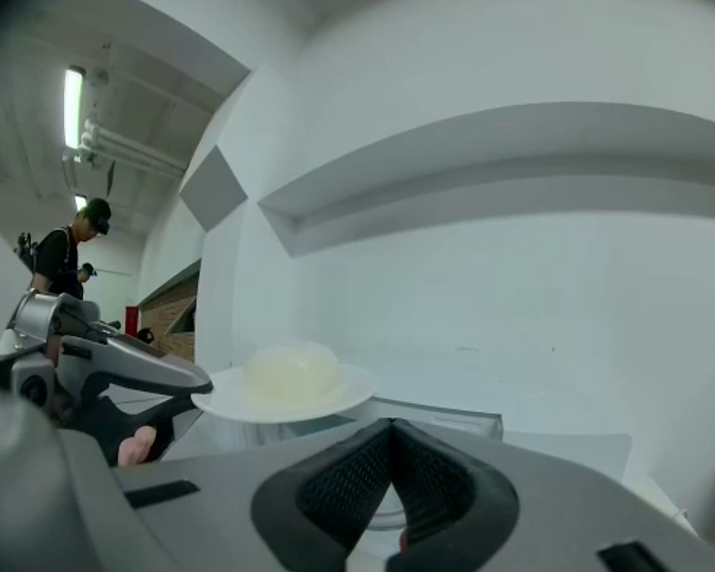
Let me know the depth of point (x=459, y=332). Give it in millimetres.
Answer: About 420 mm
Please determine how far apart point (x=417, y=166) and point (x=600, y=291) are. Give it in millimetres.
Answer: About 493 mm
What is the distance between the camera and point (x=600, y=291) in millimetres?
Answer: About 265 mm
Is point (x=441, y=497) in excess of 30 mm from the lens? Yes or no?
Answer: Yes
Work out how far point (x=302, y=146) is from the camera's viewpoint. Give it in millimetres.
Answer: About 596 mm
How distant is point (x=441, y=497) from point (x=216, y=351) in millimetres?
Answer: About 791 mm
